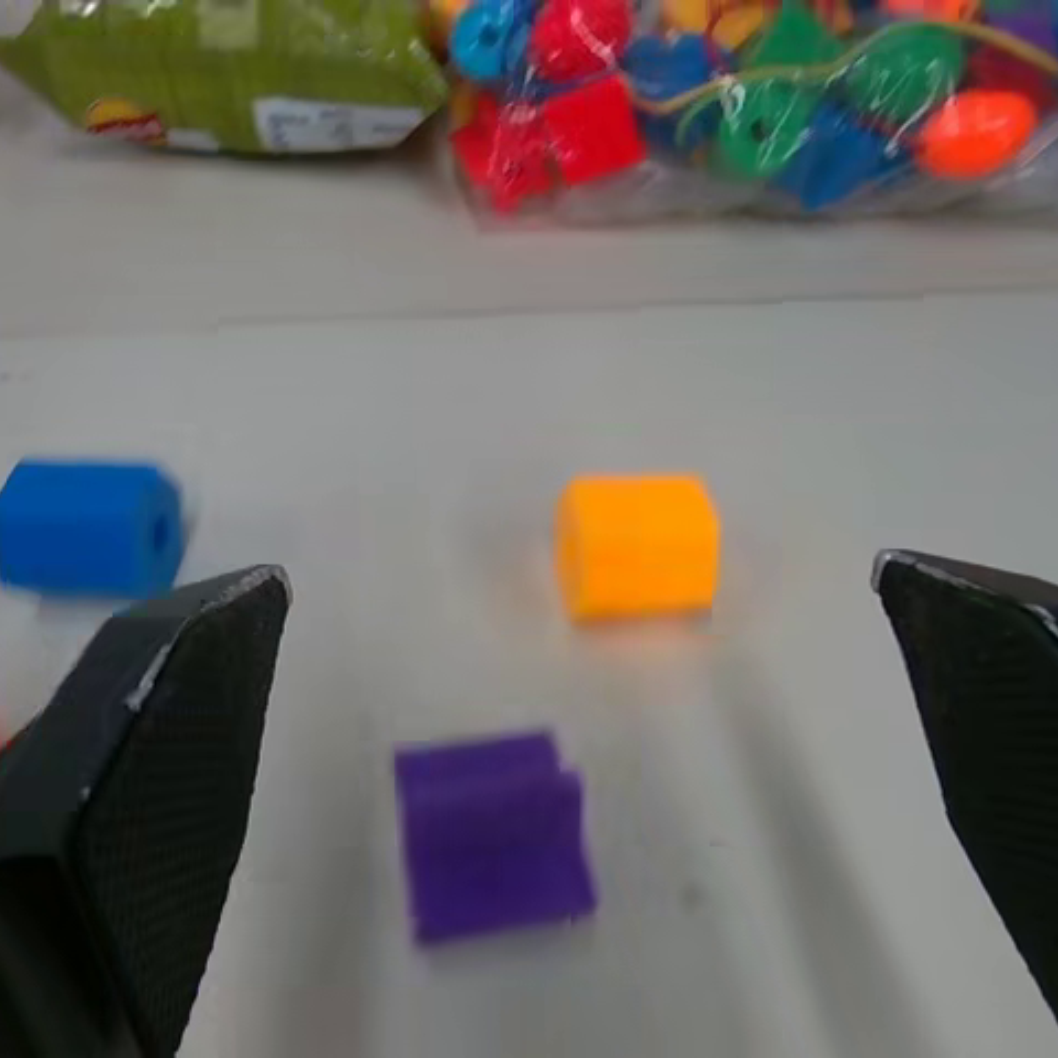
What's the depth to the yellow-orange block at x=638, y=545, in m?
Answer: approx. 0.182 m
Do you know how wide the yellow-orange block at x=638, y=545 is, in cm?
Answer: approx. 3.6 cm
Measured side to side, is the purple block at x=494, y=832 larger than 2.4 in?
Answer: no
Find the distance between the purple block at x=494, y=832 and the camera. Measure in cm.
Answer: approx. 14.3 cm
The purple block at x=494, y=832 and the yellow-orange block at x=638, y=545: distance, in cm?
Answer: approx. 6.8 cm
